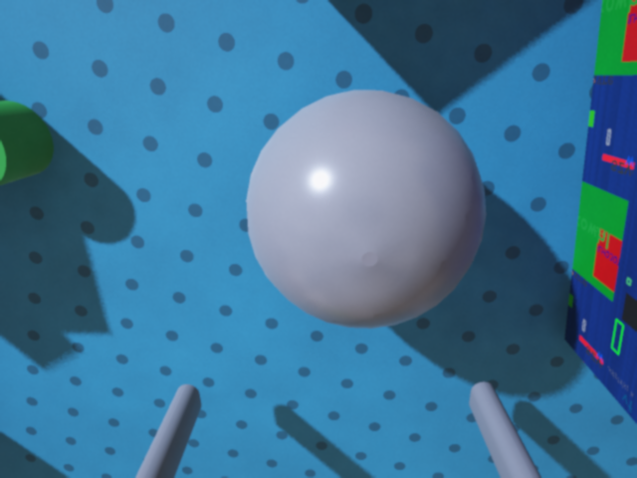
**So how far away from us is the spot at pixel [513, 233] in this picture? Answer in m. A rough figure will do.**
0.14

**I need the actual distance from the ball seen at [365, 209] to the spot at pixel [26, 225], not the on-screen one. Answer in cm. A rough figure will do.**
14

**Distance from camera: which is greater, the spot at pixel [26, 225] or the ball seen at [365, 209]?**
spot at pixel [26, 225]

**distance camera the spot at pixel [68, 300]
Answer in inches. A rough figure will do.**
6

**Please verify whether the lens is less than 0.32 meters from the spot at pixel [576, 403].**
Yes.

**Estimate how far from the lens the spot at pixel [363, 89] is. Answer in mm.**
125

